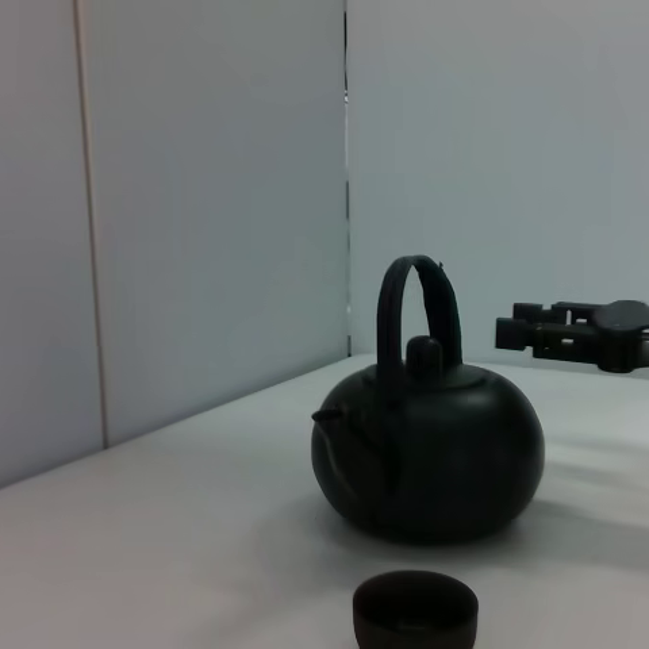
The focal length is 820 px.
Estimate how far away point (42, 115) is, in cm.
56.8
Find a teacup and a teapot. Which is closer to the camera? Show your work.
Teacup: at (415, 609), depth ≈ 36.0 cm
Teapot: at (429, 446), depth ≈ 42.6 cm
Compare the depths: 36.0 < 42.6
Answer: teacup
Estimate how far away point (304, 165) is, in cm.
86.7
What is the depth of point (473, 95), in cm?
87.6
